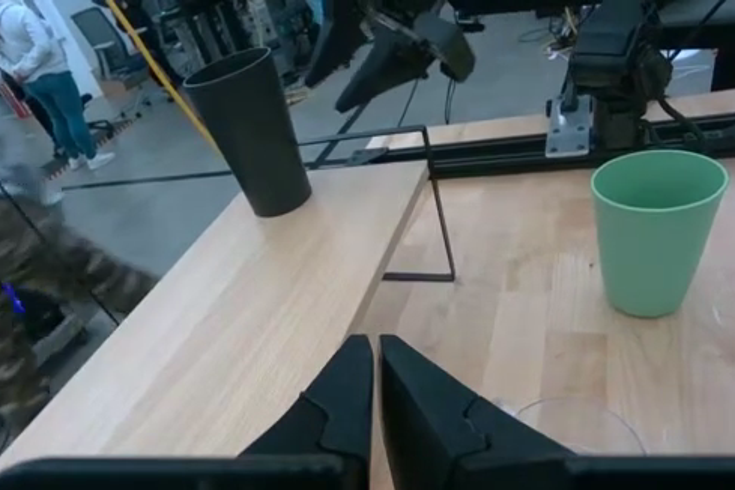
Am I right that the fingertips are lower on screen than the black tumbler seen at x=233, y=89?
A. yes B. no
A
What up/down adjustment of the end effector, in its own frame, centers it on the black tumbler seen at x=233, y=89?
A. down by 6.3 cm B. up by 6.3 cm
B
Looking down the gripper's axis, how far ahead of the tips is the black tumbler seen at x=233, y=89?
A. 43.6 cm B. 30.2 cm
B
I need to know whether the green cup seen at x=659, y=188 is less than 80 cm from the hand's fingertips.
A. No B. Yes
B
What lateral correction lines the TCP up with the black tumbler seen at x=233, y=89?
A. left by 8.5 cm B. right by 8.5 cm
A
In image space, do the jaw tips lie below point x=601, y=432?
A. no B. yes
A
